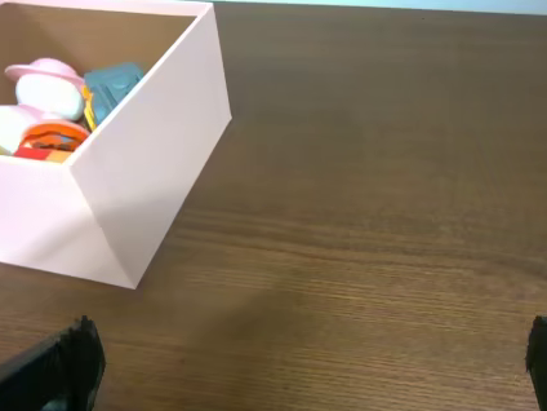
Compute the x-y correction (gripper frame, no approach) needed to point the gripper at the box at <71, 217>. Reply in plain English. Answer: Move the gripper 12.0 cm left and 3.0 cm down.
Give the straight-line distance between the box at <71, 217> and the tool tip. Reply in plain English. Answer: About 16.9 cm straight-line.
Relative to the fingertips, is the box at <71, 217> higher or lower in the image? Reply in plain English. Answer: The box at <71, 217> is higher in the image.
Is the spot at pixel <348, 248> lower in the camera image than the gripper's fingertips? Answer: No.
